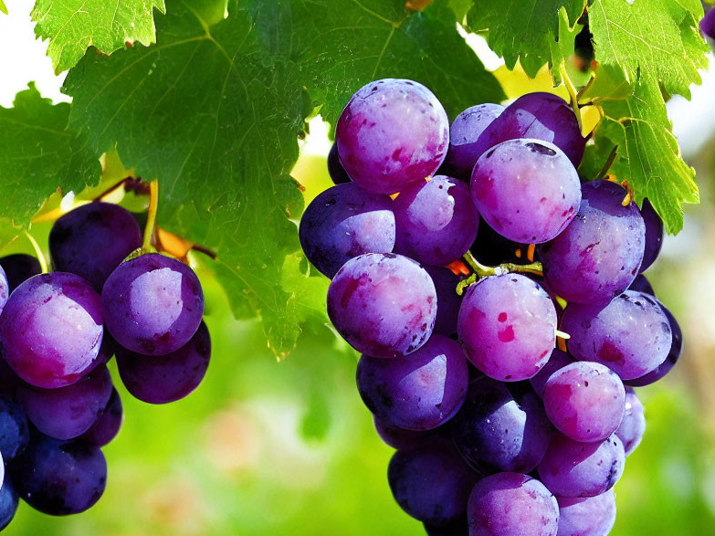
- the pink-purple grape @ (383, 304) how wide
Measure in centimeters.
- roughly 2.2 centimeters
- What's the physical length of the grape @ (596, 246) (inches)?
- roughly 1.0 inches
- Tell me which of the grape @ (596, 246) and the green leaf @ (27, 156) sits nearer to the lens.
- the grape
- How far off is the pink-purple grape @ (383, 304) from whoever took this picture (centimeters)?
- roughly 25.5 centimeters
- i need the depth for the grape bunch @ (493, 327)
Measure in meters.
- roughly 0.259 meters
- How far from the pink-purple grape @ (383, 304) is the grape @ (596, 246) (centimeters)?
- roughly 4.7 centimeters
